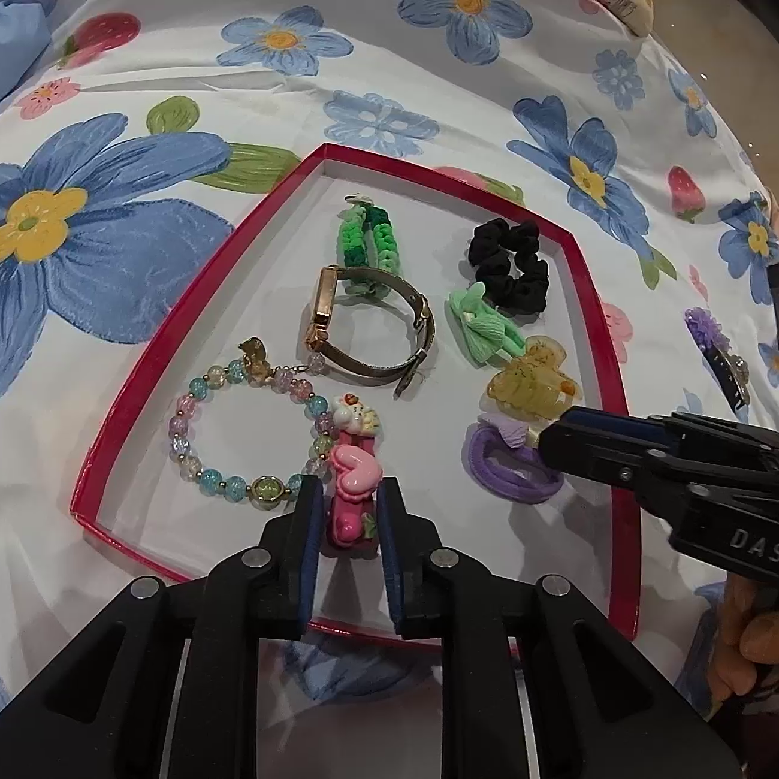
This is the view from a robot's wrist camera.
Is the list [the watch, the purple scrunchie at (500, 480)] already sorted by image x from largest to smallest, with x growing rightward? no
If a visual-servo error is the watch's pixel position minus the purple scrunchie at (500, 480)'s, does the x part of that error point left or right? left
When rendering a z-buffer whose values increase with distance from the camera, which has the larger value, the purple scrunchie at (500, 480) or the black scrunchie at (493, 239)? the black scrunchie
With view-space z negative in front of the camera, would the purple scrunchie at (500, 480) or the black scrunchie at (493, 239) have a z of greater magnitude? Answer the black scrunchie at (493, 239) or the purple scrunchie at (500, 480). the black scrunchie
